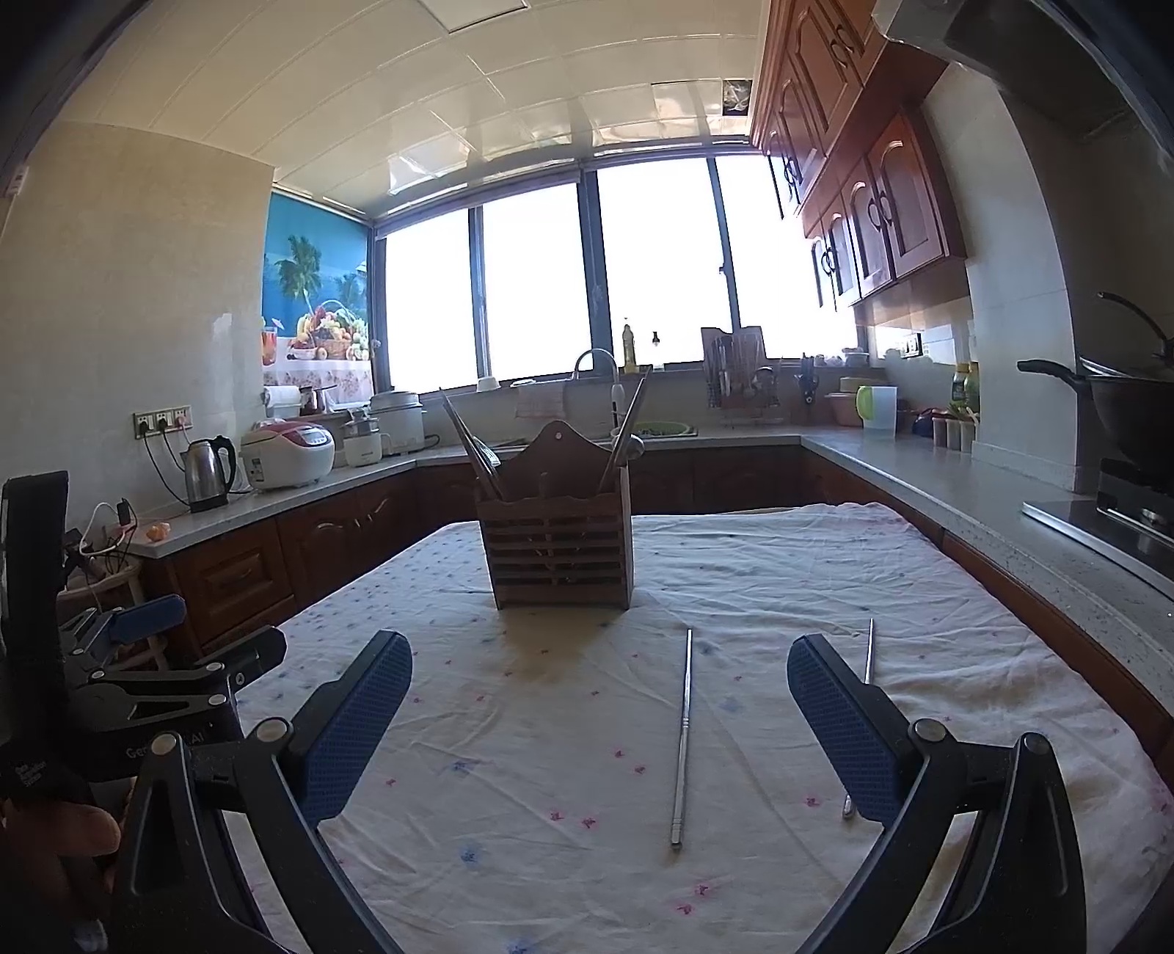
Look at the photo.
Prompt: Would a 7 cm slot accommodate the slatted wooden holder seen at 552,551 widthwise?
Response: No.

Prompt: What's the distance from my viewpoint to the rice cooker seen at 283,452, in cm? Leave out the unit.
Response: 115.8

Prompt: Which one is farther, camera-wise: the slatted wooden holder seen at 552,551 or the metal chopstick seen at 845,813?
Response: slatted wooden holder

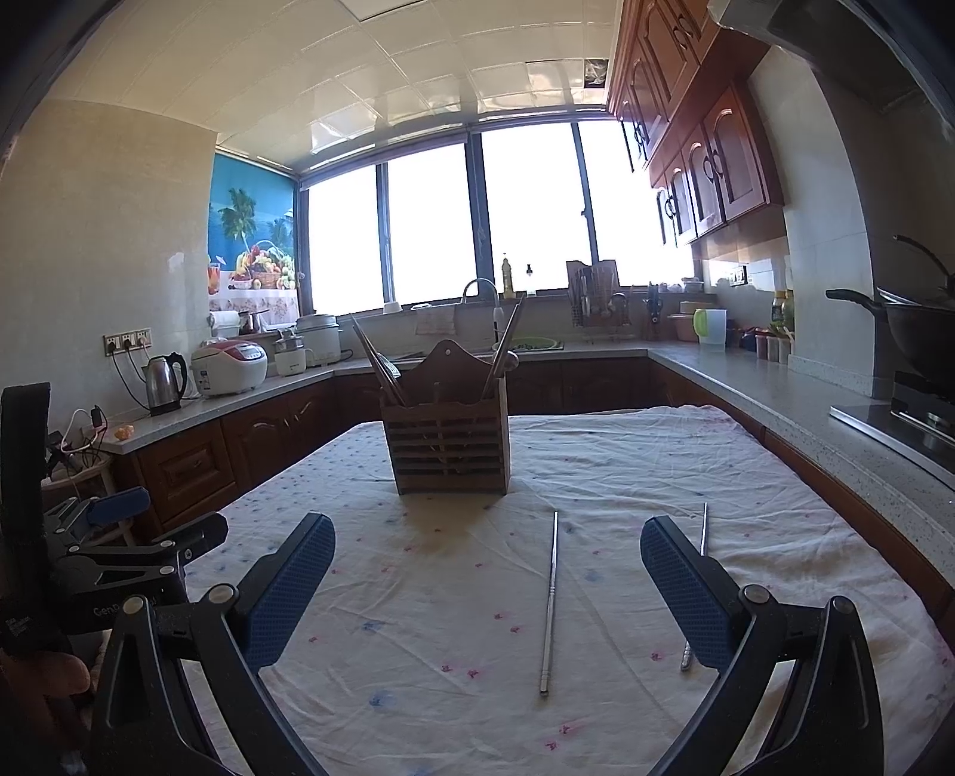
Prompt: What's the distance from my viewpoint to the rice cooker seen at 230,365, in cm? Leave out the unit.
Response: 114.9

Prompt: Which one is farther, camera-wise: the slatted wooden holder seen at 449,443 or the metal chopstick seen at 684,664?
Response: slatted wooden holder

